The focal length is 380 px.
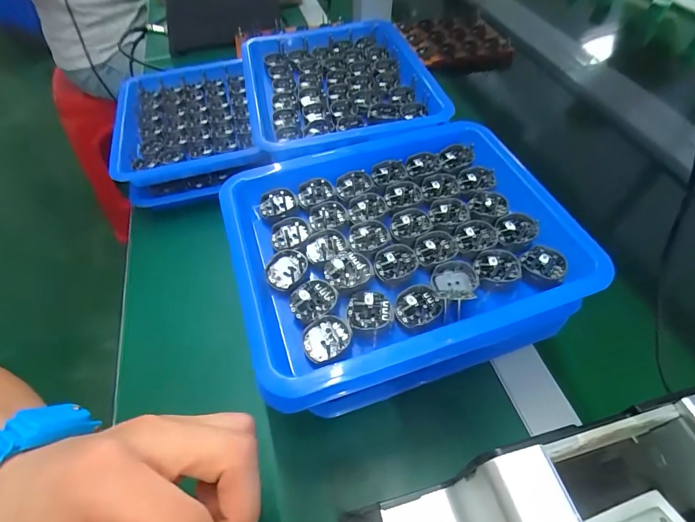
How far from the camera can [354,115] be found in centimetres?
35.1

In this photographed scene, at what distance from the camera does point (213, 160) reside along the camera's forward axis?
0.396 m

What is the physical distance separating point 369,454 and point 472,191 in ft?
0.667

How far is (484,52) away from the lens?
0.660 meters

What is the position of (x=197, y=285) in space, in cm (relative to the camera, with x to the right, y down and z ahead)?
(-21.3, 3.5, 54.6)

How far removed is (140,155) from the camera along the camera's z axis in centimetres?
42.1

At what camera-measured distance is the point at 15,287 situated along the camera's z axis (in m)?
1.628

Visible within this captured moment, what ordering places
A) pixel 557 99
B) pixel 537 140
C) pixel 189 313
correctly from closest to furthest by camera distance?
pixel 189 313, pixel 557 99, pixel 537 140

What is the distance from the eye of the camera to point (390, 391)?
0.925 ft

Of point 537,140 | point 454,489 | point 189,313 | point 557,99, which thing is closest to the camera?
point 454,489

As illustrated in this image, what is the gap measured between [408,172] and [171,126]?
1.050 ft

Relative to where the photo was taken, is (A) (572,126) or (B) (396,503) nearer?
(B) (396,503)

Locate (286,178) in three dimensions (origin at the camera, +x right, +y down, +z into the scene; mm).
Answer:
(-46, -62, 288)

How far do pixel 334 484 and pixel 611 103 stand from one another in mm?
1401

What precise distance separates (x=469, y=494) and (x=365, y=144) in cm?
23.9

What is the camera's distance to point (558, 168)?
154.3 cm

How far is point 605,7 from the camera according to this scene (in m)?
0.800

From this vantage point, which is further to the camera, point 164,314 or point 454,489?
point 164,314

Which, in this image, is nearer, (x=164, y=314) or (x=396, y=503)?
(x=396, y=503)

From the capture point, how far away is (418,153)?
0.308 metres

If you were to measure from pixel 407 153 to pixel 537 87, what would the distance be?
1.109 meters

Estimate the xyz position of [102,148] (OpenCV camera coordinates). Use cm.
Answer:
(-73.1, -33.7, 114.7)

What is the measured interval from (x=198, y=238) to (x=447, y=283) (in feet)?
1.187
